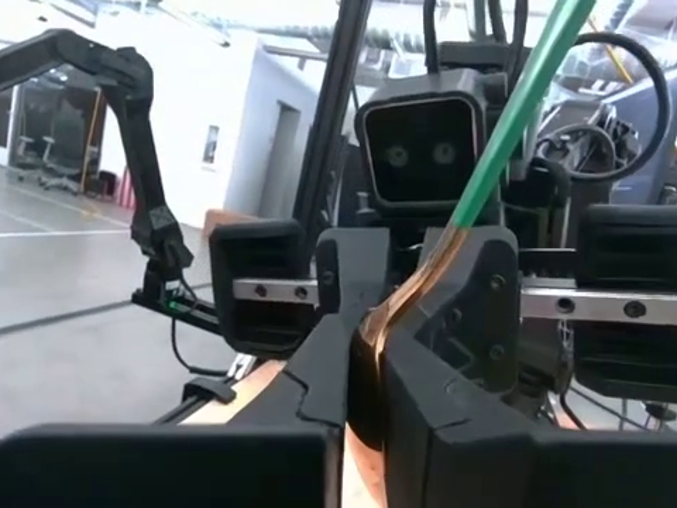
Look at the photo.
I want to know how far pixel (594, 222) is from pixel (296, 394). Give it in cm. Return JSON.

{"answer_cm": 13.7}

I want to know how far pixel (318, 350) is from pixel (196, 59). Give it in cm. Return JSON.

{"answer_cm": 485.4}

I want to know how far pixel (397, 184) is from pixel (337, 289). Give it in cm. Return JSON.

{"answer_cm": 5.8}

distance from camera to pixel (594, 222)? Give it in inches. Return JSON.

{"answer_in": 6.3}

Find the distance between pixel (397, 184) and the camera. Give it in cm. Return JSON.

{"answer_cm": 20.2}

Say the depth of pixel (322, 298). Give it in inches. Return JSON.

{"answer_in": 7.0}

